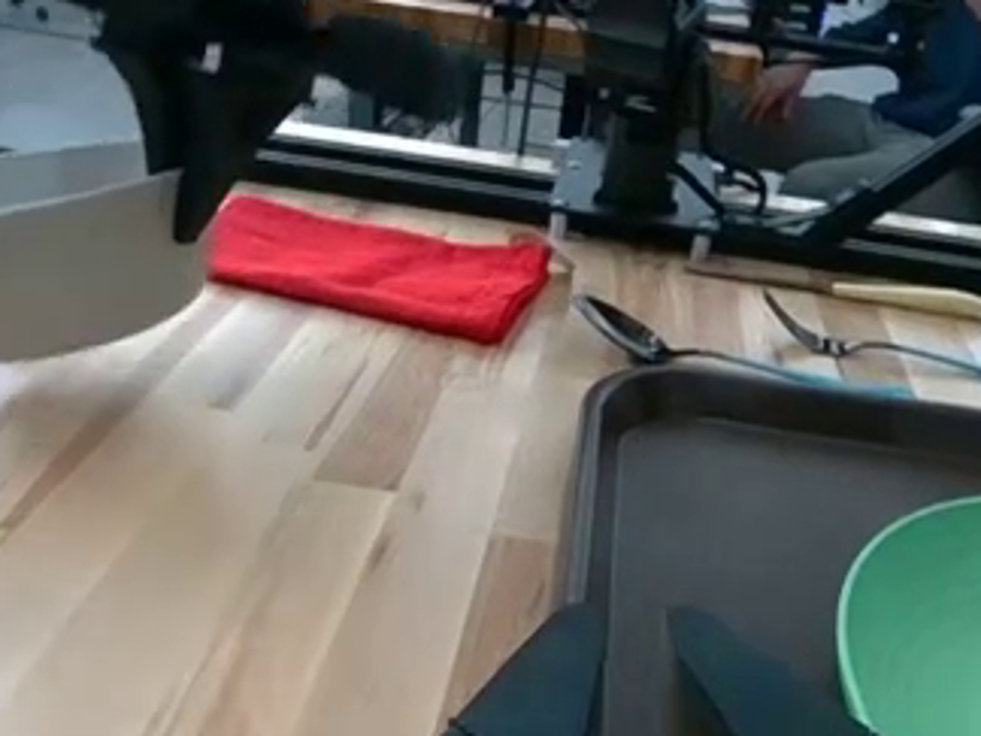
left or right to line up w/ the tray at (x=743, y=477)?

In this image, the tray sits on the gripper's right.

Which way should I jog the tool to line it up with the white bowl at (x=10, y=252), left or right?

Horizontally, the white bowl is offset from the gripper to the left.

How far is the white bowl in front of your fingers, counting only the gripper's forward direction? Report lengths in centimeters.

The along-axis distance from the fingertips to the white bowl works out to 27.5 cm.

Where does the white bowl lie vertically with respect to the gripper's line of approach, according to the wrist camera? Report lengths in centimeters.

According to the wrist camera, the white bowl sits relative to the claw's center line at 1.4 cm up.

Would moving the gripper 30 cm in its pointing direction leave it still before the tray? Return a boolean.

True

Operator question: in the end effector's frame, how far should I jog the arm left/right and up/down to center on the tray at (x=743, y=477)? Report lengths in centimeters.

In the end effector's frame, pointing the fingers straight at the tray at (x=743, y=477) calls for a shift of 8.2 cm right and 10.4 cm down.

